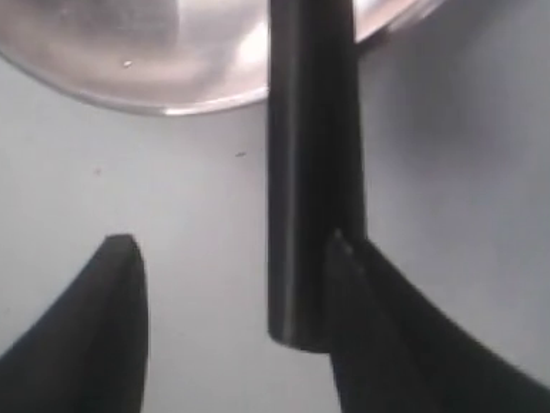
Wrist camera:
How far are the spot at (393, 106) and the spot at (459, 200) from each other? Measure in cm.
2.6 centimeters
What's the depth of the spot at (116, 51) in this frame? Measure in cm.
20.2 centimeters
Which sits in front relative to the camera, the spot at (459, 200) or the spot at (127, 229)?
The spot at (459, 200)
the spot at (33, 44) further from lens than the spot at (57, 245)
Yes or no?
No
